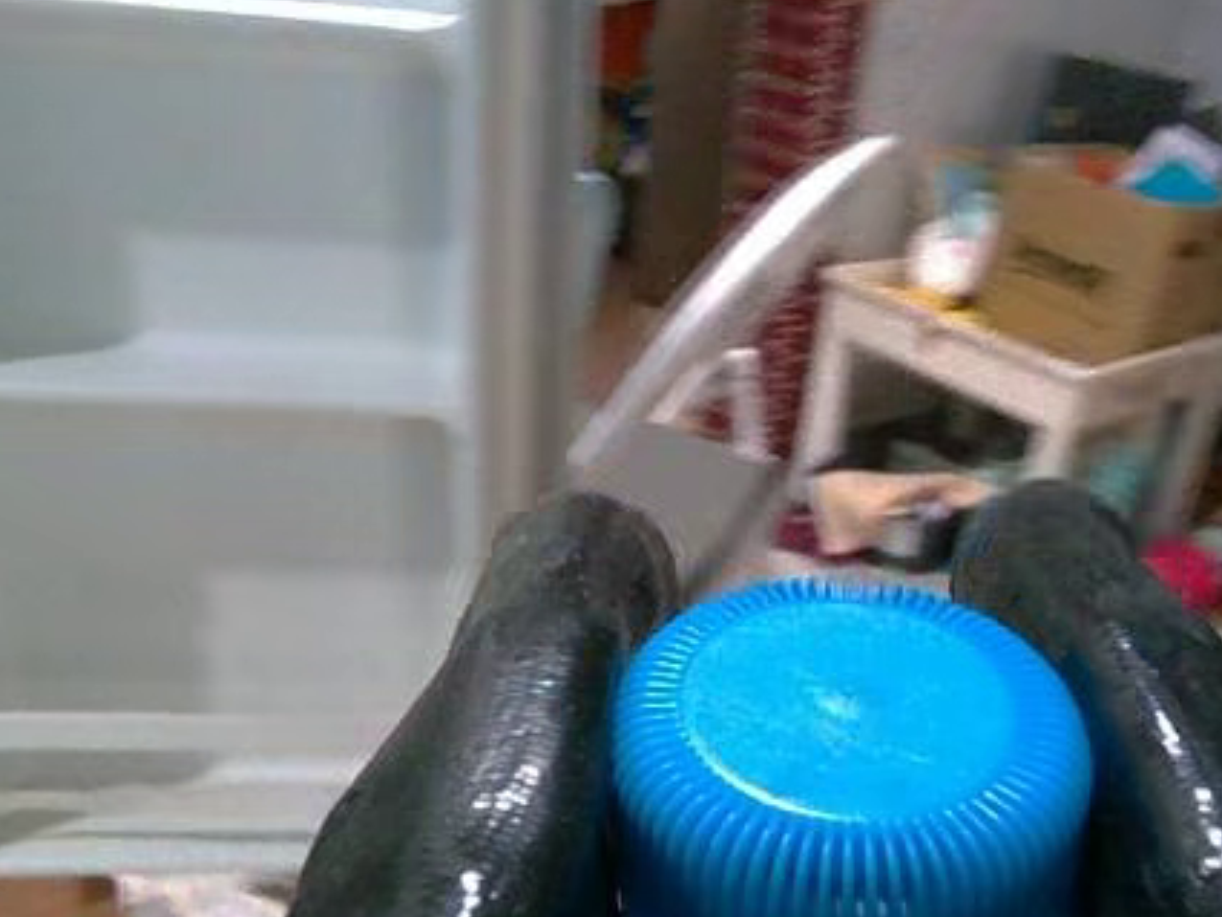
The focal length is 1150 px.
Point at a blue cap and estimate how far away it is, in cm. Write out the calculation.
Position in the image: (852, 768)
Edges: (620, 810), (1076, 843)
Size in pixels = sqrt((1076 - 620)**2 + (843 - 810)**2) = 457 px
Physical size ~ 2.6 cm
Depth = focal length * physical size / size in pixels = 1150 * 2.6 / 457 = 6.5 cm
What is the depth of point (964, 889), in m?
0.061
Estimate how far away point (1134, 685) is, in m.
0.070
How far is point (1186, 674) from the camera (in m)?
0.070
